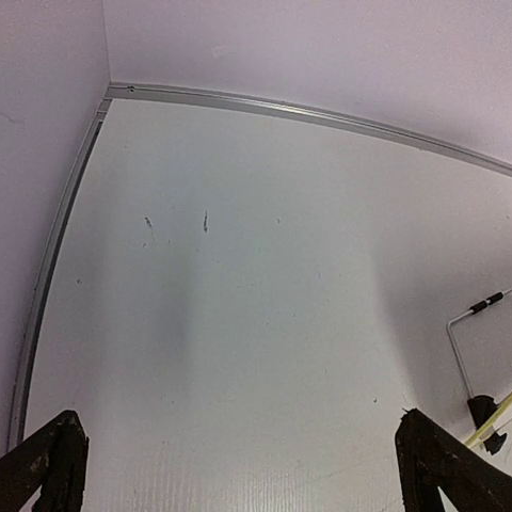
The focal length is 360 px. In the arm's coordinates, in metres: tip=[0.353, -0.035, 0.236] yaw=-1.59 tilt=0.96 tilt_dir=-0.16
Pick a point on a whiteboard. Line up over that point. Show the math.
Whiteboard: at (265, 272)
Going straight down, the gripper lands at: (194, 431)
Error right in the picture ~ 0.067 m
Error up in the picture ~ 0.163 m
Picture right, in the arm's axes = (cos(yaw), sin(yaw)) = (cos(-1.59), sin(-1.59)) = (-0.019, -1.000)
Picture up, in the arm's axes = (-sin(yaw), cos(yaw)) = (1.000, -0.019)
Move = error right * picture right + error up * picture up = 0.067 * (-0.019, -1.000) + 0.163 * (1.000, -0.019) = (0.162, -0.070) m
Goal = tip + move = (0.353, -0.035) + (0.162, -0.070) = (0.515, -0.105) m
Distance to move = sqrt(0.162**2 + (-0.070)**2) = 0.176 m
Lined up before moving (within 0.02 m)? 0.176 >= 0.02, so no
